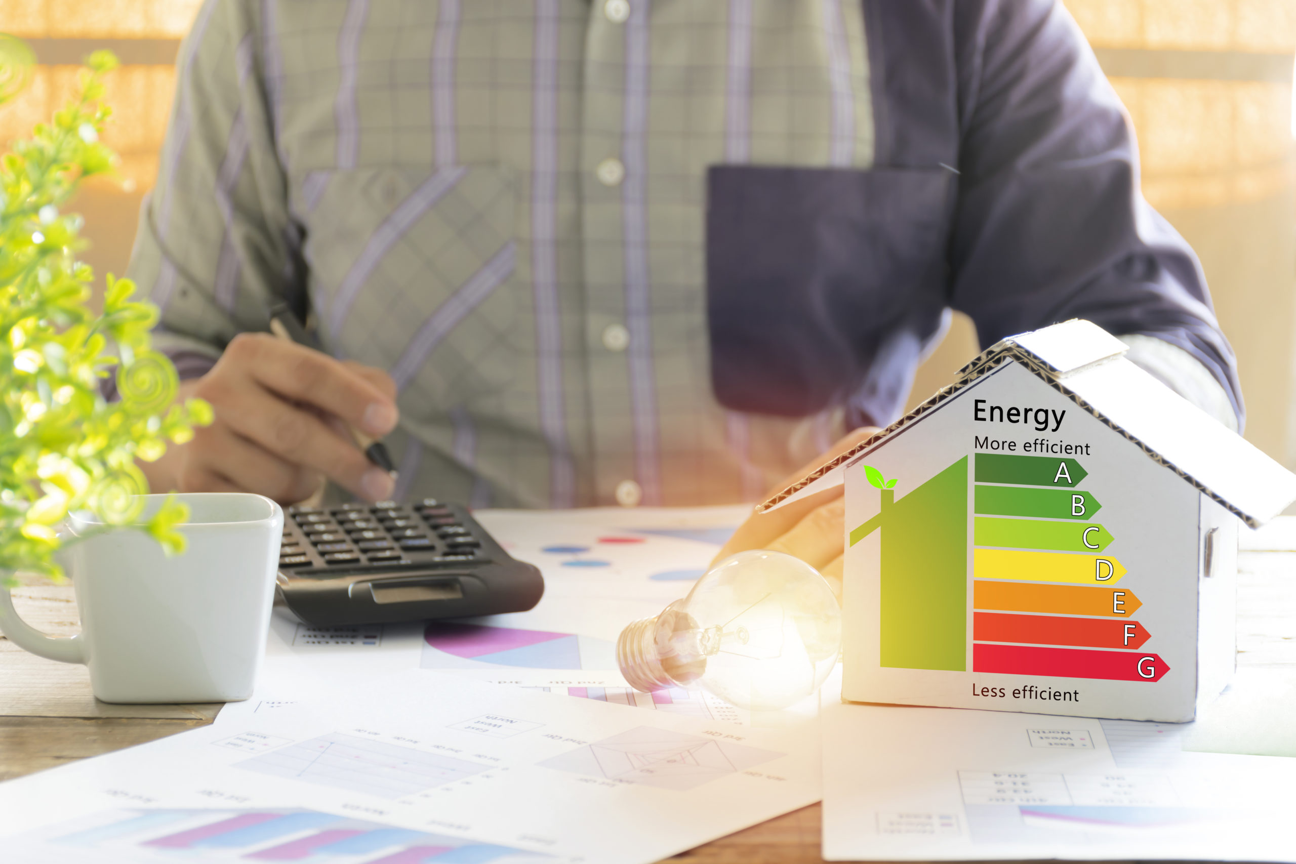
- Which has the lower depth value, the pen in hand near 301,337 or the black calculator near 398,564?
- The black calculator
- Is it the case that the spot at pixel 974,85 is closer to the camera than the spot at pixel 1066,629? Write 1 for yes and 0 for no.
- 0
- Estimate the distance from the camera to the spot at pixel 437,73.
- 37.4 in
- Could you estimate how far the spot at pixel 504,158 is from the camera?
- 37.4 in
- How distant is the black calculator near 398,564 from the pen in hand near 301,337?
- 13.7 in
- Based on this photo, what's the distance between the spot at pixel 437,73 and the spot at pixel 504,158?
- 2.6 in
